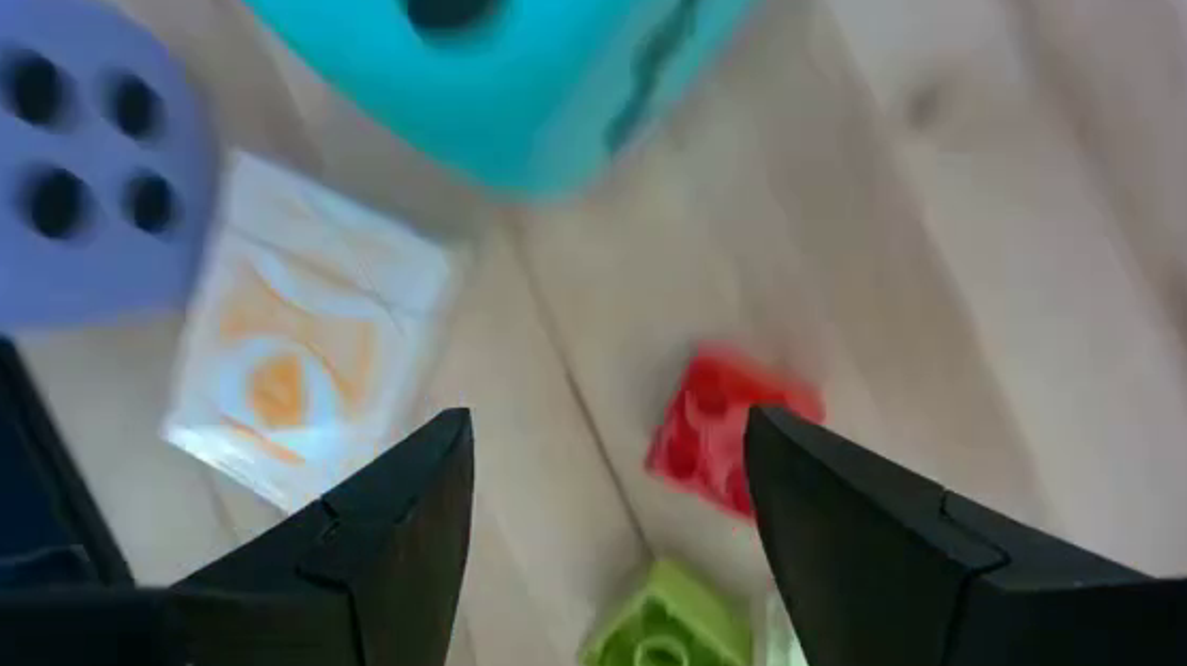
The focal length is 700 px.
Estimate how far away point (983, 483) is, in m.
0.163
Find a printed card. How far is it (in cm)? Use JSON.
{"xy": [306, 342], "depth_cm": 18.7}
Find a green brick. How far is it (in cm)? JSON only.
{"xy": [669, 641], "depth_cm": 16.7}
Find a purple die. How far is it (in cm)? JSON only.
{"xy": [26, 150], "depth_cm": 15.1}
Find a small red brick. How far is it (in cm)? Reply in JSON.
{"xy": [720, 427], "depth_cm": 15.7}
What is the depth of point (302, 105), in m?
0.196
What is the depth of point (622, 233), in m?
0.177
